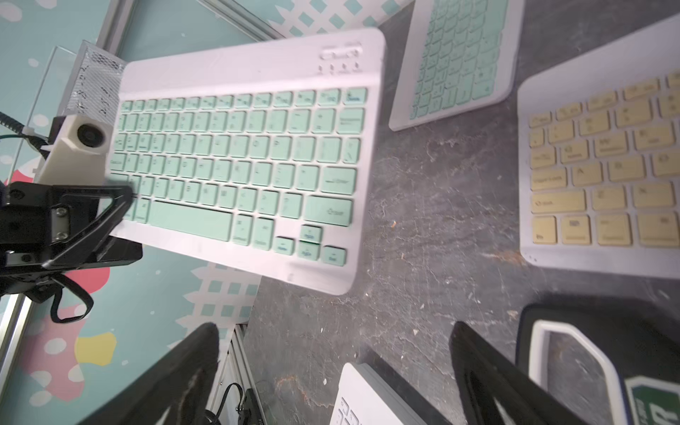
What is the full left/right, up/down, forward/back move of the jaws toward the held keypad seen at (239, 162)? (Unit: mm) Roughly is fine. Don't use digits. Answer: left by sixty-eight millimetres, up by forty millimetres, forward by ninety-nine millimetres
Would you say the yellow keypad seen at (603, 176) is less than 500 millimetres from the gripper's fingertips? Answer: yep
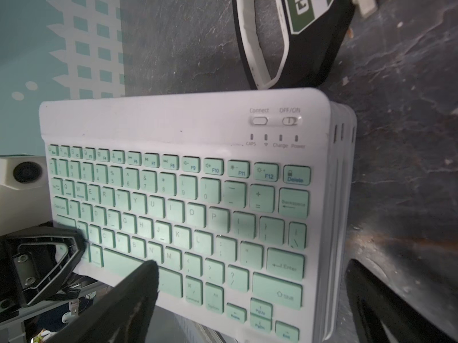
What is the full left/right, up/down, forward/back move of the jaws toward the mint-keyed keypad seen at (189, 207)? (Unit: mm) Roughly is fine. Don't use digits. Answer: left by forty-one millimetres, up by eleven millimetres, forward by thirty-seven millimetres
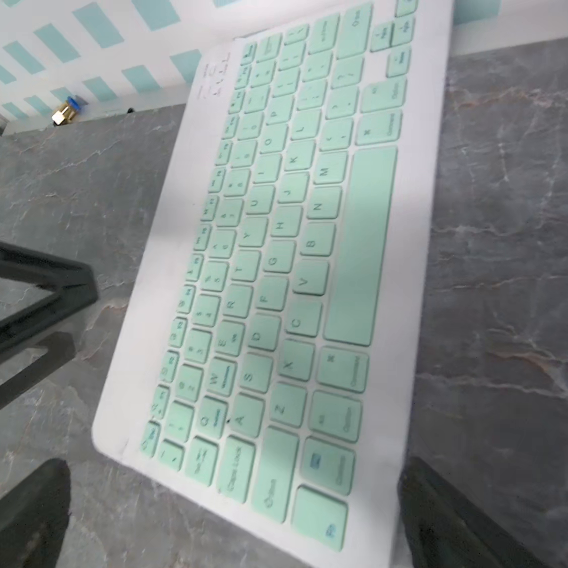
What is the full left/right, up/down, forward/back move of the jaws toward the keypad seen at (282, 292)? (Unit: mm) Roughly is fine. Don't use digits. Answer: right by twenty-one millimetres, up by eighteen millimetres, forward by eighty millimetres
